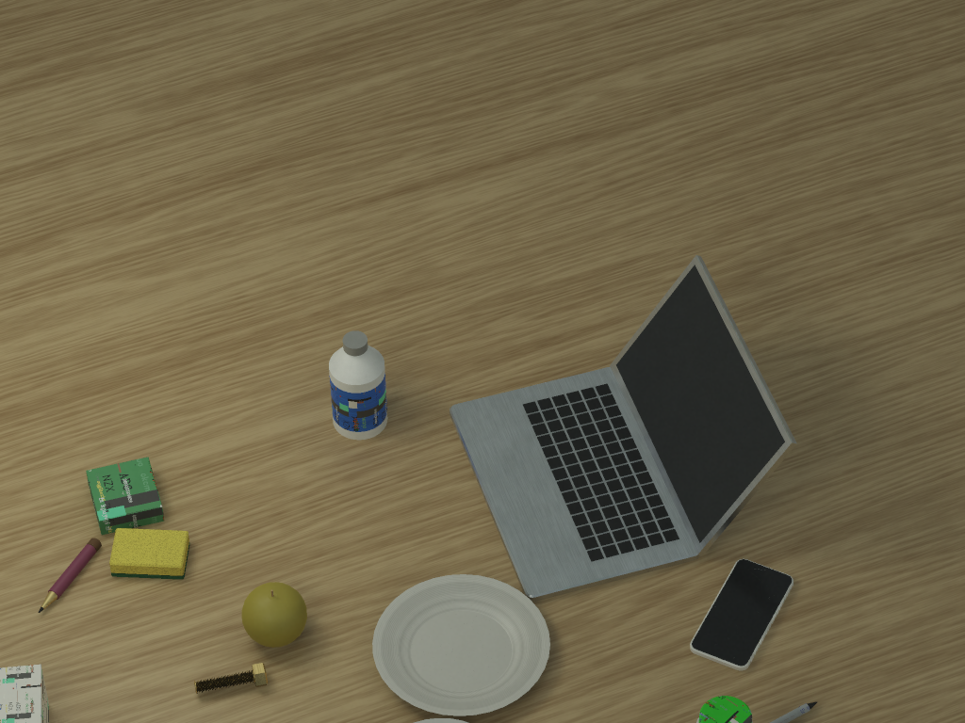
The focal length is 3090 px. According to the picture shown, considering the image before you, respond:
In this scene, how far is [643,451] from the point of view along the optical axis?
12.399ft

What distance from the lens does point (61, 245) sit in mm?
4051

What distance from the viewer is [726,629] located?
3.597m

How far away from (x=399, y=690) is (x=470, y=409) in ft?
1.445

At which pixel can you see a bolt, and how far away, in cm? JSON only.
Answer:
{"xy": [227, 681], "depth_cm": 354.6}

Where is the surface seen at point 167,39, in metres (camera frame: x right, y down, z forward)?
(-0.441, -0.451, 4.325)

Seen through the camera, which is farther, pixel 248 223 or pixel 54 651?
pixel 248 223

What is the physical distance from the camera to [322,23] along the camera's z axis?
14.249 ft

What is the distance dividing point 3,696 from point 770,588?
899mm

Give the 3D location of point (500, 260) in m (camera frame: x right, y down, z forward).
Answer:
(0.024, -0.132, 4.021)

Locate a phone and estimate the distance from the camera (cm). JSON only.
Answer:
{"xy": [742, 615], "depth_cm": 361.0}

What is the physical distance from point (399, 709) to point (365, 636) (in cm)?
11.3

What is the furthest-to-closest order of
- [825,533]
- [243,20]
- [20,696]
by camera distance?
1. [243,20]
2. [825,533]
3. [20,696]

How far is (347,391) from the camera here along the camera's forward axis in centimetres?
375.1

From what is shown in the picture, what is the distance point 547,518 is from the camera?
370.9cm

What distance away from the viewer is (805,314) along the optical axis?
12.951 ft

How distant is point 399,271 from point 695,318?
0.451 meters

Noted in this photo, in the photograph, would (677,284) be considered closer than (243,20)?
Yes

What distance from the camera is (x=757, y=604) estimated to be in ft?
11.878
